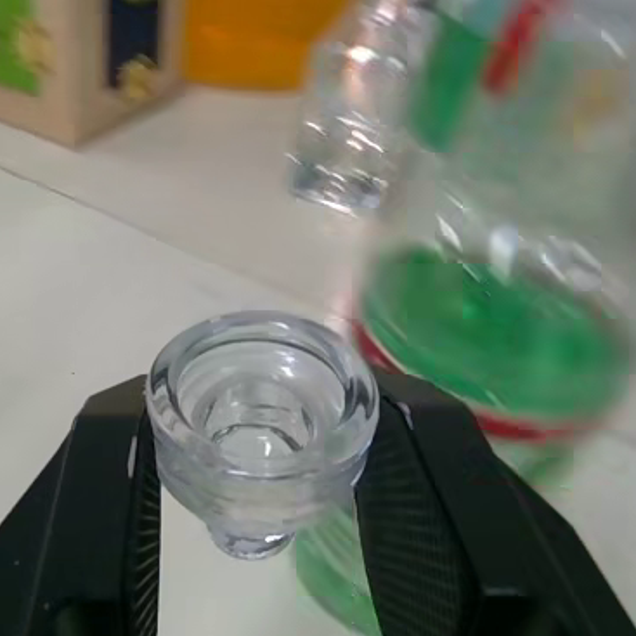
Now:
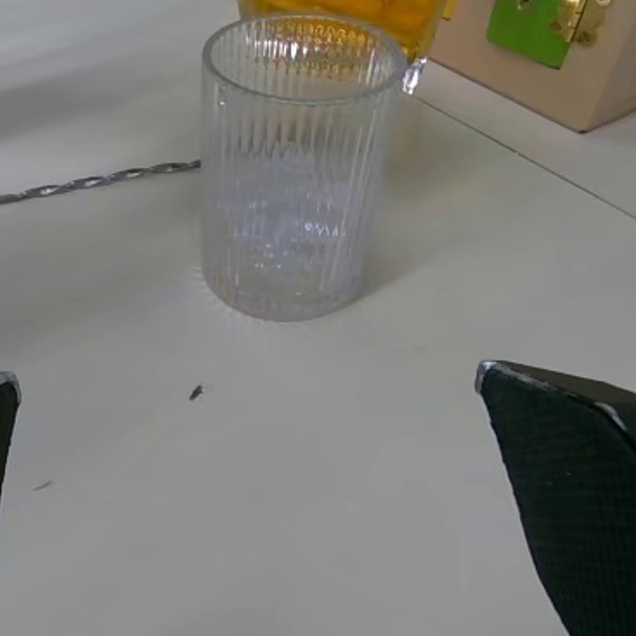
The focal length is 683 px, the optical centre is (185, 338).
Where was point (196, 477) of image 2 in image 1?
out of view
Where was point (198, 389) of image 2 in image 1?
out of view
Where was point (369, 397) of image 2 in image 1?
out of view
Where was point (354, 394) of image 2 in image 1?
out of view
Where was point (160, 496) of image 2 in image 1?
out of view
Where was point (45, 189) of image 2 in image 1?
out of view
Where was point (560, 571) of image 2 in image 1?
on the gripper
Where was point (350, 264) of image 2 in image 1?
out of view
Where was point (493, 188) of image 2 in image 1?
out of view
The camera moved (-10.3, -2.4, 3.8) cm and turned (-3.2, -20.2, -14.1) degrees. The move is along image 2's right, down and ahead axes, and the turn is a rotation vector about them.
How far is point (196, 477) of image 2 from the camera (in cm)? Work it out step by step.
Same point in image 1: out of view, so can't triangulate
Depth by eye ≈ 21.9 cm
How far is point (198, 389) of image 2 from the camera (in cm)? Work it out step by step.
Same point in image 1: out of view, so can't triangulate
Depth by eye ≈ 24.5 cm
